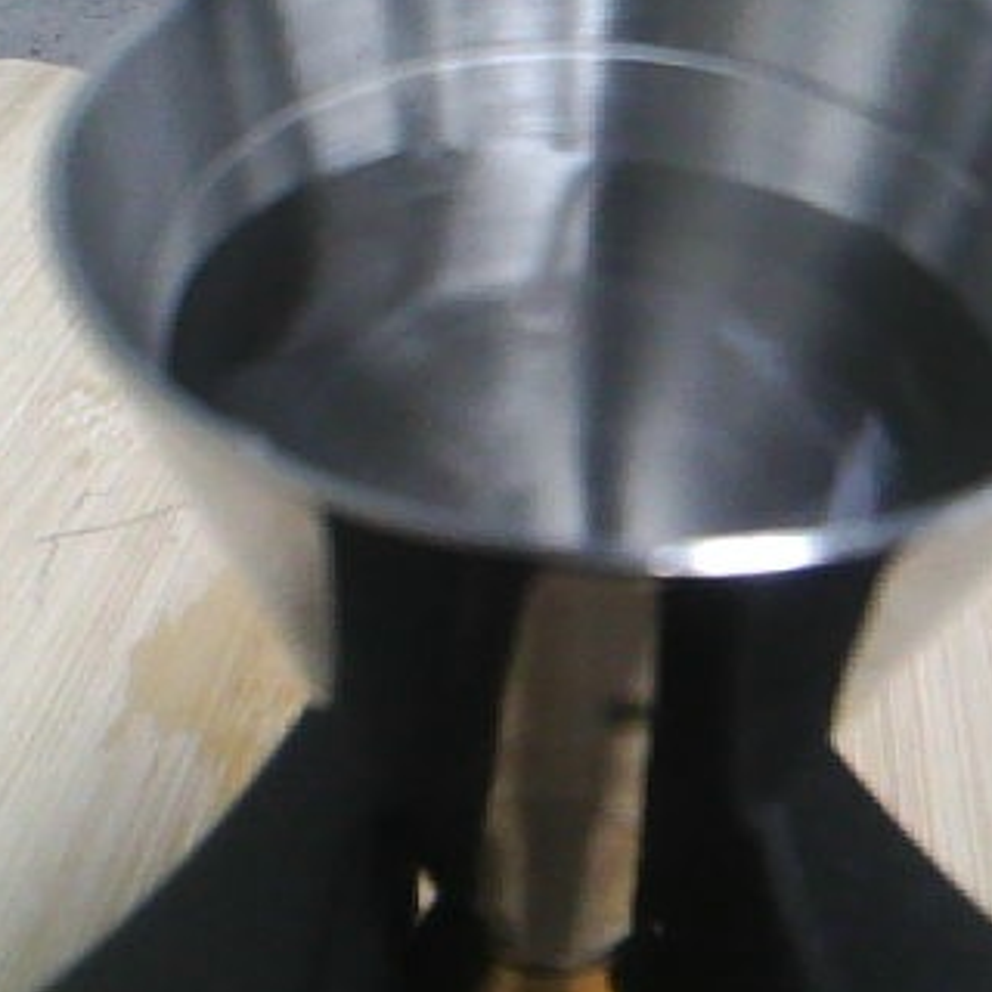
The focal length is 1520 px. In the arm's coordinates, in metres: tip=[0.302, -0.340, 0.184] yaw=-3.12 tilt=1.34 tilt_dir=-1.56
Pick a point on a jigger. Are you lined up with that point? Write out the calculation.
Jigger: pixel (621, 323)
Spot straight below the gripper: (551, 729)
Offset right in the image: about 0.001 m
Offset up in the image: about -0.007 m (measured in the arm's xy plane; from this camera angle, the point appears above the landing spot)
Image right, in the arm's axes = (cos(yaw), sin(yaw)) = (cos(-3.12), sin(-3.12)) = (-1.000, -0.022)
Image up, in the arm's axes = (-sin(yaw), cos(yaw)) = (0.022, -1.000)
Move = offset right * image right + offset up * image up = 0.001 * (-1.000, -0.022) + (-0.007) * (0.022, -1.000) = (-0.001, 0.007) m
Goal = tip + move = (0.302, -0.340) + (-0.001, 0.007) = (0.301, -0.333) m
Length of the move = sqrt((-0.001)^2 + 0.007^2) = 0.007 m
Lined up (within 0.02 m)? 0.007 < 0.02, so yes
